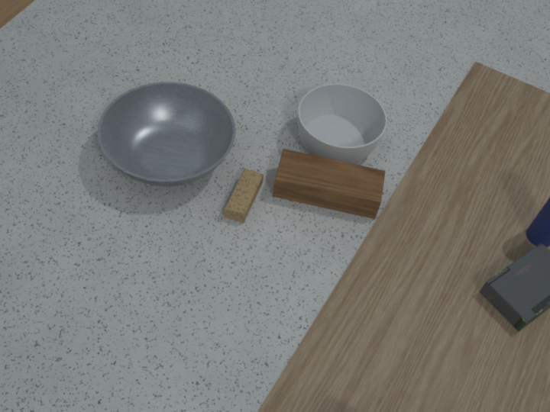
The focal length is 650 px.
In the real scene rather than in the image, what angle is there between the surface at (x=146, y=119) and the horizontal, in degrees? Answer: 44
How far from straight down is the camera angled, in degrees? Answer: 37
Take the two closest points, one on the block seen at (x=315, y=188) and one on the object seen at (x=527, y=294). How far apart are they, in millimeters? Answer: 125
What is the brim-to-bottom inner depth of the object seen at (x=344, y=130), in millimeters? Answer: 39
